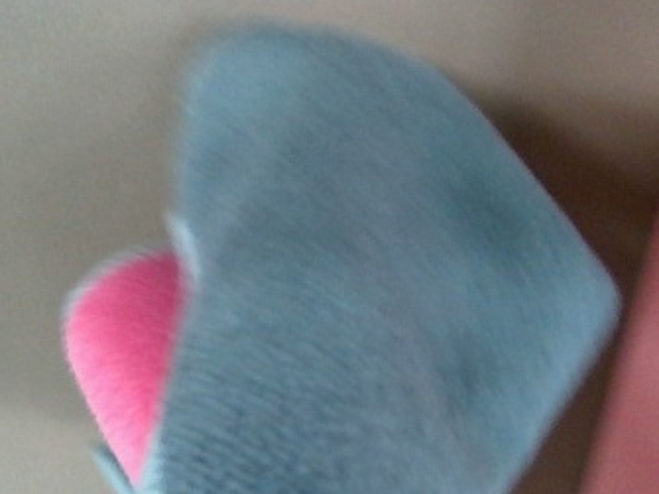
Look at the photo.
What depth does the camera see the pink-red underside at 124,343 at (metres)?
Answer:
0.234 m
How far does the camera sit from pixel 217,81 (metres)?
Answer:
0.228 m
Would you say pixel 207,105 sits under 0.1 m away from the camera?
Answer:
no
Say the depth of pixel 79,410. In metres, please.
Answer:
0.272 m
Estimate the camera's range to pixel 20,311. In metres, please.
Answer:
0.259 m
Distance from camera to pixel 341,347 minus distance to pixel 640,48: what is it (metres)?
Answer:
-0.044 m
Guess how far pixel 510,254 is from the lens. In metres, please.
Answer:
0.212 m
